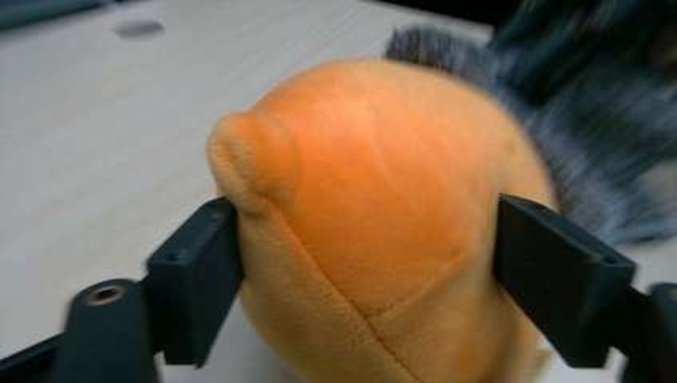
(1) how far away is the orange round plush toy @ [376, 198] from the camera in this shot
No need to be exact.
Solution: about 8 cm
(2) What is the depth value of the spot at [465, 106]? No need to be exact.
Solution: about 10 cm
(3) Roughly how much farther back than the spot at [339, 219] is the spot at [254, 39]? No need to be exact.
Solution: about 30 cm
(4) In this image, is the spot at [278, 206] over 4 cm away from the camera? True or false?
Solution: true
